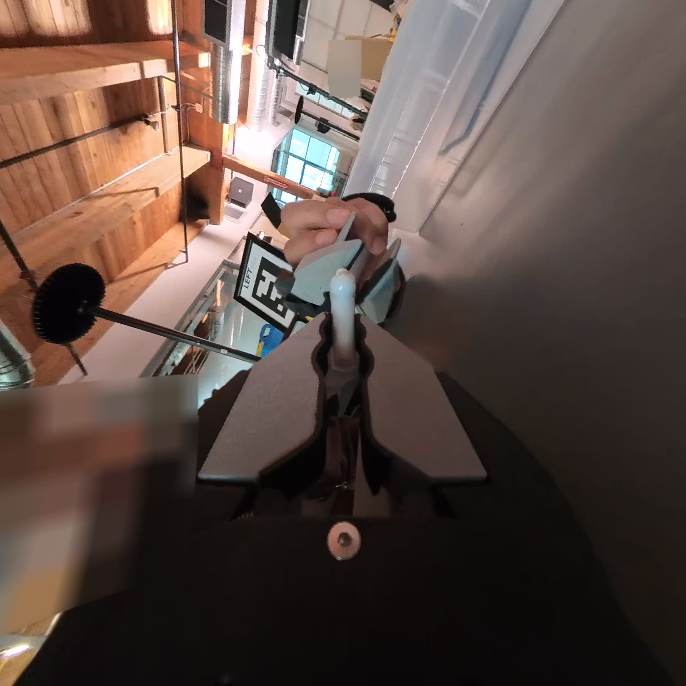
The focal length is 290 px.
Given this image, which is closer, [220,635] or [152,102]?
[220,635]

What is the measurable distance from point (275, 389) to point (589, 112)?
0.210 m

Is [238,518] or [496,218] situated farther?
[496,218]

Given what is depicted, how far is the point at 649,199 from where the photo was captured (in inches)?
4.24

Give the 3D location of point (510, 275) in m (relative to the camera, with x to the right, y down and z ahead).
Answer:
(0.098, -0.040, 0.169)

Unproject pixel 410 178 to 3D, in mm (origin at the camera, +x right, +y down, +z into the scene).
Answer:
(72, -175, 307)

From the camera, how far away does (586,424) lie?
0.103 metres

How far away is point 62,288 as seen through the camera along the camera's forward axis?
130.4cm

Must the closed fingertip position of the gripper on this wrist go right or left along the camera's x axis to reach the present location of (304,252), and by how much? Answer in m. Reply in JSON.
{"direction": "left", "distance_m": 0.029}

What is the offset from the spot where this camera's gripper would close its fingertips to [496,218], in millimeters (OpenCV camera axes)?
(108, -74, 49)

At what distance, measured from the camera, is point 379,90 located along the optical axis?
0.820 ft

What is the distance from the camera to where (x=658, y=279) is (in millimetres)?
97

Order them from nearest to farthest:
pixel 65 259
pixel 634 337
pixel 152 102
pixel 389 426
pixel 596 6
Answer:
1. pixel 389 426
2. pixel 634 337
3. pixel 596 6
4. pixel 65 259
5. pixel 152 102

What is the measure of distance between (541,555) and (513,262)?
16.1cm

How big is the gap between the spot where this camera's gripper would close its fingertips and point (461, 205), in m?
0.193

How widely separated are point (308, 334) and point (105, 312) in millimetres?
1744

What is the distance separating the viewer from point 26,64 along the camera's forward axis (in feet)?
6.745

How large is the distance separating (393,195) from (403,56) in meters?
0.112

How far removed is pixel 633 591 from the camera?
3.11 inches

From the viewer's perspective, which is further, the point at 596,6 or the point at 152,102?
the point at 152,102

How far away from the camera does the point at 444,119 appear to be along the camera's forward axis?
0.866 ft

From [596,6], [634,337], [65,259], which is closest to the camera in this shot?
[634,337]

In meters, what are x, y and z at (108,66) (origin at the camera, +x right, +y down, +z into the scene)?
(-2.043, -2.400, 2.503)

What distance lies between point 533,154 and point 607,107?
0.147ft

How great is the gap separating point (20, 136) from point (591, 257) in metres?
3.932

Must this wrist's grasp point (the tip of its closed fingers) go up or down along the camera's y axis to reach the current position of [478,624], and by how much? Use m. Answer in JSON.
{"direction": "down", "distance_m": 0.054}

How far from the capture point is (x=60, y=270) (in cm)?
127.1
